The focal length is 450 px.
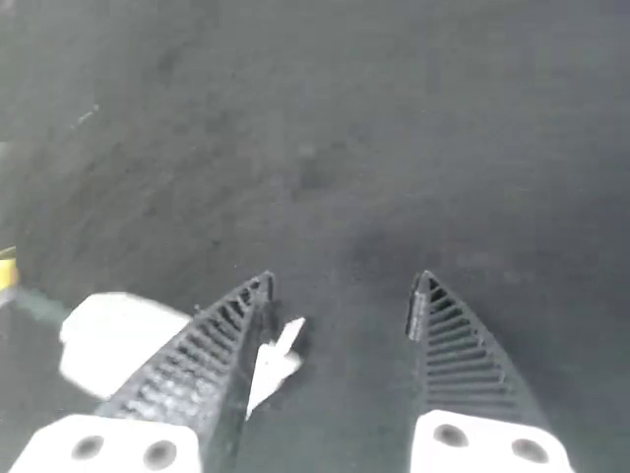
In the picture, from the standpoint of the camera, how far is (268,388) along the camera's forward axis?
15.4 cm

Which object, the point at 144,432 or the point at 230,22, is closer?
the point at 144,432

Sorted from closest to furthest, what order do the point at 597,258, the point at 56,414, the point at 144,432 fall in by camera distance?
the point at 144,432 → the point at 597,258 → the point at 56,414

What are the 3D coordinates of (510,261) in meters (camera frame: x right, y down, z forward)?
(0.062, 0.010, 0.138)

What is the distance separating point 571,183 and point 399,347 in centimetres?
7.3

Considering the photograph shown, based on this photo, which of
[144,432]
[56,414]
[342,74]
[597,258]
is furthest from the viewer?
[56,414]

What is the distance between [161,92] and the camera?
0.17 meters

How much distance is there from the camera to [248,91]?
16.1 centimetres

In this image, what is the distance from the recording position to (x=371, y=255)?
0.486 feet

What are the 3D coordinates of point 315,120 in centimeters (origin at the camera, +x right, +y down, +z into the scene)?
(0.2, -3.8, 15.5)

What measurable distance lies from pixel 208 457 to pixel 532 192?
0.382 ft

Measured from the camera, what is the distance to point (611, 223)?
13.2cm

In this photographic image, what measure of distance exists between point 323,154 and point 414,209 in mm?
36

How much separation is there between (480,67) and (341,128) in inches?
1.88

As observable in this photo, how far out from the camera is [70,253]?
17.5cm

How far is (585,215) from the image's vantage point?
0.13 metres

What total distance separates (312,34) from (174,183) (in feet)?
0.24

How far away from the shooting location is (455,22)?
0.14 metres

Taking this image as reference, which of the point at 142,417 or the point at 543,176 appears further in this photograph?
the point at 543,176

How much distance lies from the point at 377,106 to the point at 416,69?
0.02 m

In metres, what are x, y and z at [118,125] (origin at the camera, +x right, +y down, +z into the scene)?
(-0.073, -0.040, 0.172)

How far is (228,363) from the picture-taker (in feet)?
0.31
